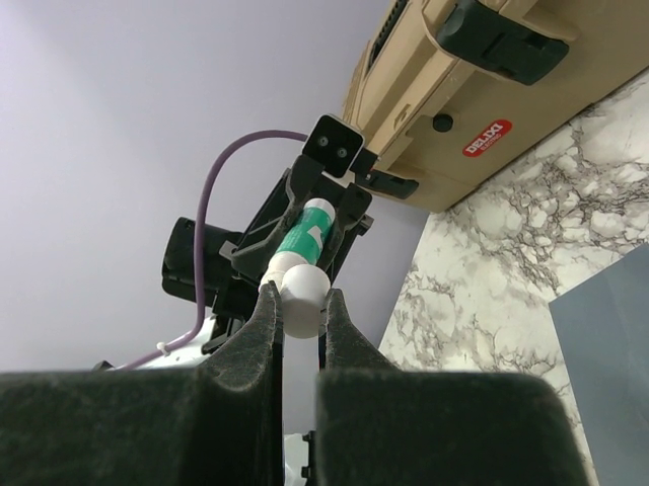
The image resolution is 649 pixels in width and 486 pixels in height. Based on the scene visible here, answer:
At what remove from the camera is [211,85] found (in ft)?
2.30

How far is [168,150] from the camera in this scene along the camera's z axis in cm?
71.0

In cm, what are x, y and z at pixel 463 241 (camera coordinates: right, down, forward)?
(20.6, -0.7, 59.9)

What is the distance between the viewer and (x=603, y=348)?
13.05 inches

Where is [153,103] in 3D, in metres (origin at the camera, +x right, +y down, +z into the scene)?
(-0.305, -0.249, 0.692)

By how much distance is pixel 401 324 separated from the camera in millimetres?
722

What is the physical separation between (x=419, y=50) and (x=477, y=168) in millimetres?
213

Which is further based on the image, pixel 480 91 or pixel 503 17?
pixel 480 91

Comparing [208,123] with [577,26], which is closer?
[577,26]

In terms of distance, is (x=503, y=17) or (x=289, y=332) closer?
(x=289, y=332)

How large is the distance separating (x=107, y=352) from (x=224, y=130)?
47.9 cm

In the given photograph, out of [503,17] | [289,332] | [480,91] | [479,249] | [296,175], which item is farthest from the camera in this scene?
[479,249]

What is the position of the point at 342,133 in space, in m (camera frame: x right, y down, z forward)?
(0.012, -0.092, 0.325)

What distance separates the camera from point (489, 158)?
1.730ft

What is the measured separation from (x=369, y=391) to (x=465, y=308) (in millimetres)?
550

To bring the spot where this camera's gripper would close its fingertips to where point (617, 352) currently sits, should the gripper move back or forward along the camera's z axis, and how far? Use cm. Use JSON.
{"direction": "forward", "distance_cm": 17.0}

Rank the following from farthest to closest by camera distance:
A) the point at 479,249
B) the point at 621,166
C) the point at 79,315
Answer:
1. the point at 79,315
2. the point at 479,249
3. the point at 621,166

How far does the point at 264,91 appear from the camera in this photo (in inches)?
28.14

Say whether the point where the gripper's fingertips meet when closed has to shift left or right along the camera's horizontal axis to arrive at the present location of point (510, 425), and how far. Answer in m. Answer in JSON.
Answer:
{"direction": "right", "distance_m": 0.020}

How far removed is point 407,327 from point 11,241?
0.72 meters

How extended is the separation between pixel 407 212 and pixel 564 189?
0.37 metres

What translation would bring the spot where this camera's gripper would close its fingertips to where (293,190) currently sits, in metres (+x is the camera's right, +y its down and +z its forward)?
(-0.016, -0.055, 0.105)

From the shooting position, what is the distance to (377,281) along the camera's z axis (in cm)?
80.8

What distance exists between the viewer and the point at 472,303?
533mm

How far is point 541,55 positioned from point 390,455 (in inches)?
15.99

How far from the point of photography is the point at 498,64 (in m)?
0.36

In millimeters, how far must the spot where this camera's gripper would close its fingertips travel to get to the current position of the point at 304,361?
717
